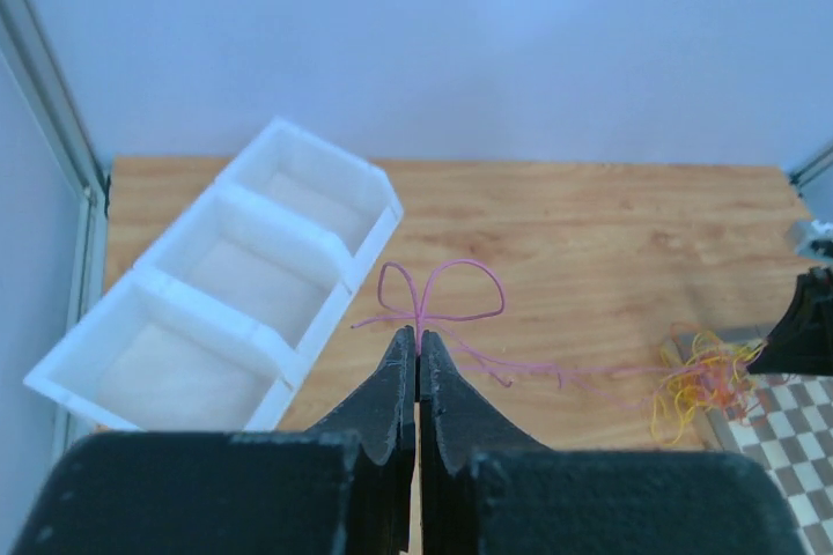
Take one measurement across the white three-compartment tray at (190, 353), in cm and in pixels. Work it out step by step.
Real size ≈ 19.0 cm
Edges: (161, 236), (306, 375)
Size in the image = sqrt((306 - 161)^2 + (375 - 236)^2) = 201 px
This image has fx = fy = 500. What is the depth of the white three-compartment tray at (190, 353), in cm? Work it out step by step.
Depth = focal length * real size / size in the image = 500 * 19.0 / 201 = 47.3 cm
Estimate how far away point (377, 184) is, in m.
0.585
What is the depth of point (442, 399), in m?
0.092
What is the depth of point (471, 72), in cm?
59.6
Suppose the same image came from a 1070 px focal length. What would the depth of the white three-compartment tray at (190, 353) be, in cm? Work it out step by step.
Depth = focal length * real size / size in the image = 1070 * 19.0 / 201 = 101.1 cm
